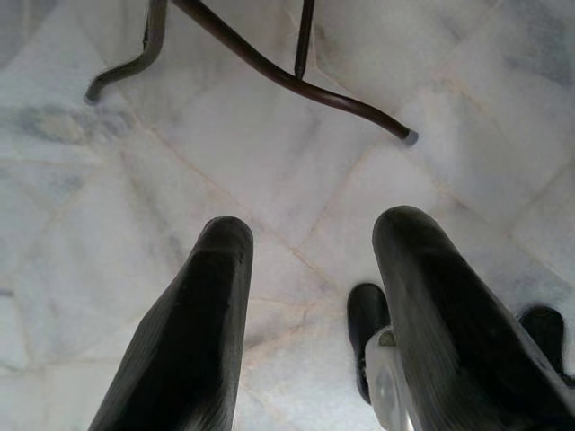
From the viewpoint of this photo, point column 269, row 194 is 669 mm away.
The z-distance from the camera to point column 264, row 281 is 658 mm.
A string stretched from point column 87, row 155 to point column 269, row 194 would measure 367 mm.
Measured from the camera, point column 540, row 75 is 646 mm away.
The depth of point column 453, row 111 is 657 mm.
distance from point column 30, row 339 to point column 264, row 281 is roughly 457 mm
